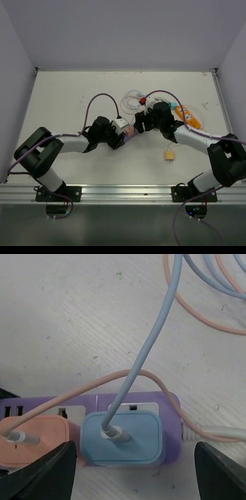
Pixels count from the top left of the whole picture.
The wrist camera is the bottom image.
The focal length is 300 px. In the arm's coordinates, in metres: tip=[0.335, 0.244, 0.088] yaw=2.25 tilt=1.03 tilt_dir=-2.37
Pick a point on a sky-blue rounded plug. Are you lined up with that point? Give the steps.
Sky-blue rounded plug: at (122, 444)
Spot straight below the gripper: (134, 449)
Offset right in the picture ≈ -0.005 m
Offset up in the picture ≈ 0.002 m
Picture right, in the arm's axes = (cos(yaw), sin(yaw)) = (cos(2.25), sin(2.25)) = (-0.628, 0.778)
Picture up, in the arm's axes = (-sin(yaw), cos(yaw)) = (-0.778, -0.628)
Move = offset right * picture right + offset up * picture up = -0.005 * (-0.628, 0.778) + 0.002 * (-0.778, -0.628) = (0.002, -0.005) m
Goal = tip + move = (0.335, 0.244) + (0.002, -0.005) = (0.337, 0.239) m
Length of the move = sqrt(0.002^2 + (-0.005)^2) = 0.005 m
Lined up (within 0.02 m)? 0.005 < 0.02, so yes
